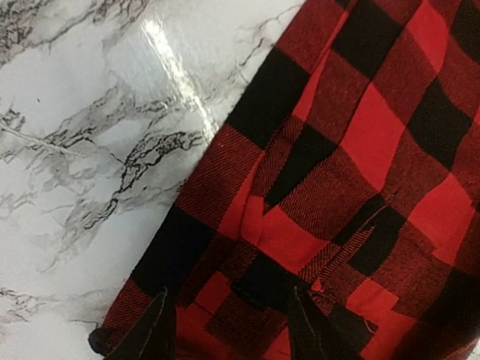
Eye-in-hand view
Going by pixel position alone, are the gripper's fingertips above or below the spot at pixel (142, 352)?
Above.
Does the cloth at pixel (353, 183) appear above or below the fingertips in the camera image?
Above.
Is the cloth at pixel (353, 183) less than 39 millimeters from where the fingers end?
No.
